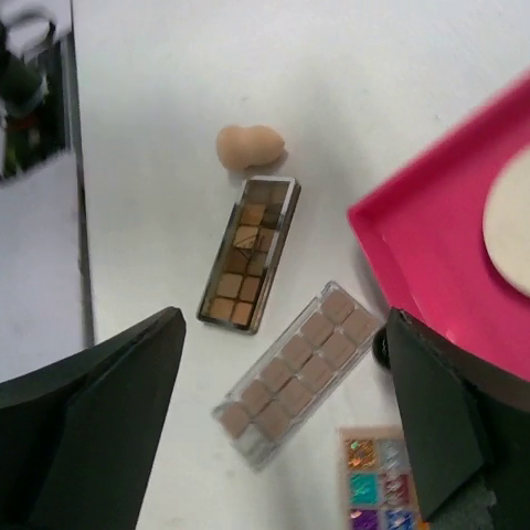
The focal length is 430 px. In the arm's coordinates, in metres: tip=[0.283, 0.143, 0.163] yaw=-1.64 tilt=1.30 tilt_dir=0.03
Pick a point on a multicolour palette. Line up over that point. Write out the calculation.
Multicolour palette: at (380, 497)
Spot straight below the gripper: (372, 382)
Gap right in the image ≈ 0.002 m
Gap up in the image ≈ -0.067 m
Image right, in the arm's axes = (cos(yaw), sin(yaw)) = (cos(-1.64), sin(-1.64)) = (-0.069, -0.998)
Image up, in the arm's axes = (-sin(yaw), cos(yaw)) = (0.998, -0.069)
Move = gap right × image right + gap up × image up = 0.002 × (-0.069, -0.998) + (-0.067) × (0.998, -0.069) = (-0.067, 0.003) m
New position = tip + move = (0.283, 0.143) + (-0.067, 0.003) = (0.216, 0.146) m
Distance to move = √((-0.067)² + 0.003²) = 0.067 m
Already lined up (within 0.02 m)? 0.067 ≥ 0.02, so no
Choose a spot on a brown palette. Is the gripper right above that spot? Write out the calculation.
Brown palette: at (247, 260)
Spot straight below the gripper: (372, 382)
Gap right in the image ≈ -0.093 m
Gap up in the image ≈ 0.099 m
Image right, in the arm's axes = (cos(yaw), sin(yaw)) = (cos(-1.64), sin(-1.64)) = (-0.069, -0.998)
Image up, in the arm's axes = (-sin(yaw), cos(yaw)) = (0.998, -0.069)
Move = gap right × image right + gap up × image up = -0.093 × (-0.069, -0.998) + 0.099 × (0.998, -0.069) = (0.105, 0.086) m
New position = tip + move = (0.283, 0.143) + (0.105, 0.086) = (0.388, 0.229) m
Distance to move = √(0.105² + 0.086²) = 0.136 m
Lined up (within 0.02 m)? 0.136 ≥ 0.02, so no
